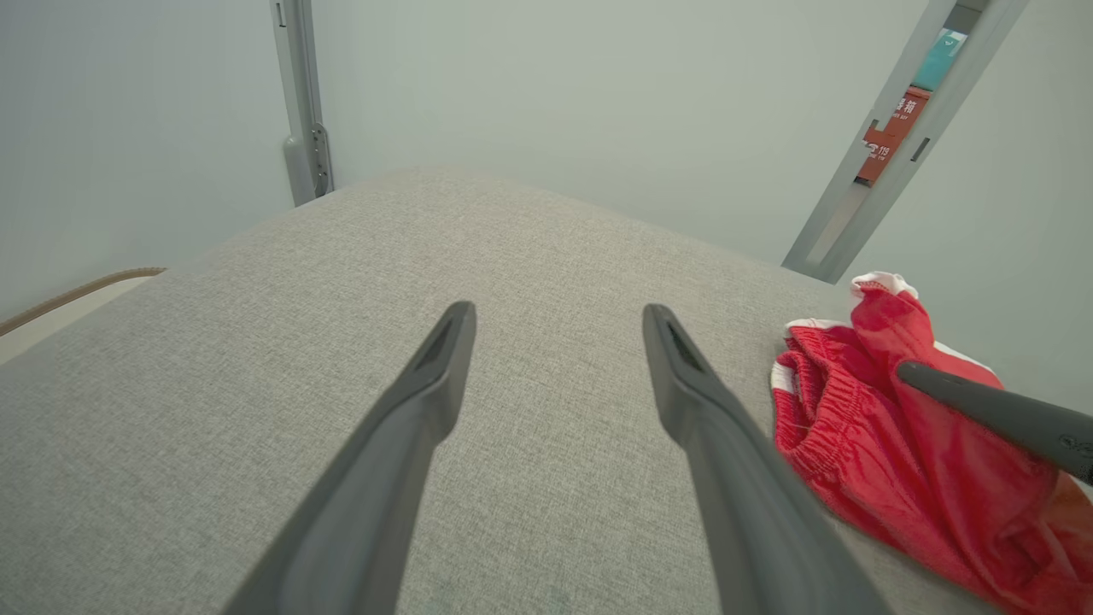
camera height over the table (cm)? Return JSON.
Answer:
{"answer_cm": 20.5}
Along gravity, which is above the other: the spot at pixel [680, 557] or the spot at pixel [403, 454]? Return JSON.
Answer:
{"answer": "spot at pixel [403, 454]"}
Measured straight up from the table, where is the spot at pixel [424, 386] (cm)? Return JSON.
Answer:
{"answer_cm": 13.8}
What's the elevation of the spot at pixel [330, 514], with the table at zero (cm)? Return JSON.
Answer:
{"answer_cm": 14.0}
